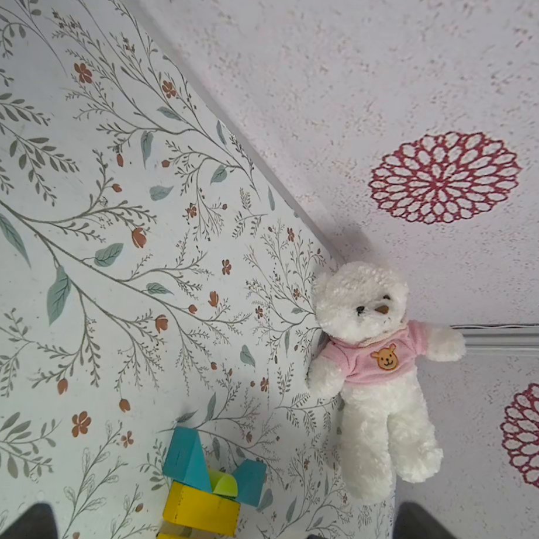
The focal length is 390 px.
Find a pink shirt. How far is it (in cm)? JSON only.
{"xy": [372, 363], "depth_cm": 55.0}
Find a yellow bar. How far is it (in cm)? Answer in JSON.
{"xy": [193, 509], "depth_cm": 35.1}
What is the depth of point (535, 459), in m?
0.726
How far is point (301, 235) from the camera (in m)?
0.563
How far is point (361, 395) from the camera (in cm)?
56.6
